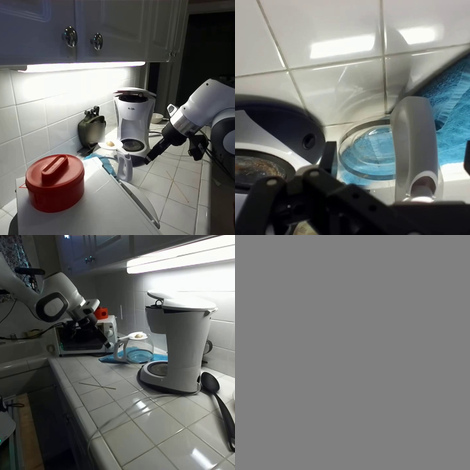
Prompt: What distance is pixel (445, 69) from the camera at (cm)? Roughly is fine. Format: JSON
Response: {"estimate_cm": 29}

Prompt: What distance is pixel (261, 171) from the camera at (cm)? Roughly is fine. Format: JSON
Response: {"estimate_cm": 35}

Prompt: What distance is pixel (376, 28) from the camera at (cm)? Roughly is fine. Format: JSON
Response: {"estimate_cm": 25}

Prompt: What distance is pixel (309, 43) from the camera at (cm)? Roughly is fine. Format: JSON
Response: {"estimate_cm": 26}

Prompt: What distance is pixel (402, 52) from the camera at (cm)? Roughly is fine. Format: JSON
Response: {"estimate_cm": 27}

Prompt: What distance is pixel (364, 171) from the camera at (cm)? Roughly is fine. Format: JSON
Response: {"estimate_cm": 44}

Prompt: Pixel (396, 96) and pixel (261, 171): distance (cm)? Roughly is fine. Format: JSON
Response: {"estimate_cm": 22}

